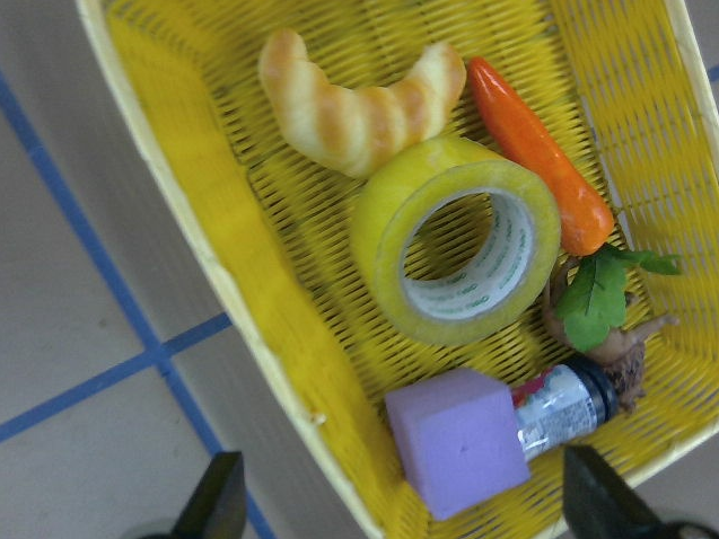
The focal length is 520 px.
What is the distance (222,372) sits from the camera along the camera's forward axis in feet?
1.096

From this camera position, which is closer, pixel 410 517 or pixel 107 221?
pixel 107 221

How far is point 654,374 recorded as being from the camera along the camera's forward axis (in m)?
0.378

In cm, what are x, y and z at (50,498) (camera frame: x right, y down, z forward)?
(-19.4, 14.4, 32.8)

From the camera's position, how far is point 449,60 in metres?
0.297

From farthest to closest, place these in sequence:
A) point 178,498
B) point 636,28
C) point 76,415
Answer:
point 178,498, point 76,415, point 636,28

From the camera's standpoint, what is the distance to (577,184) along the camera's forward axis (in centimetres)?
32.1

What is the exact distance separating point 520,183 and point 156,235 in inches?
8.30

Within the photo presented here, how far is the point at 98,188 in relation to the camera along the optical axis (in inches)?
11.81

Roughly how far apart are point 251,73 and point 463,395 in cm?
22.6

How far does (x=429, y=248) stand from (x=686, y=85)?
0.567ft

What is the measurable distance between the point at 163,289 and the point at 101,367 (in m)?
0.061

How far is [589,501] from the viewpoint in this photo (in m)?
0.128

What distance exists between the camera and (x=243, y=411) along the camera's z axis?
1.121 feet

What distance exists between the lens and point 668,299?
0.366 meters

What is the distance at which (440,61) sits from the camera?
29.7cm

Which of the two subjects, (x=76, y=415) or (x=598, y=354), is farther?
(x=598, y=354)

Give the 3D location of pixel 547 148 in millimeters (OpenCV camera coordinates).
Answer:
(116, -75, 319)

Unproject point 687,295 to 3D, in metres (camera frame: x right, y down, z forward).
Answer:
(0.223, 0.018, 0.351)

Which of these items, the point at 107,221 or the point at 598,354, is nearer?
the point at 107,221

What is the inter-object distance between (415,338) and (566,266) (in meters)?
0.128

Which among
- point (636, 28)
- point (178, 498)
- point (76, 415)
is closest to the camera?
point (636, 28)

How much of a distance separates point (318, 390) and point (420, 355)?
8.8cm
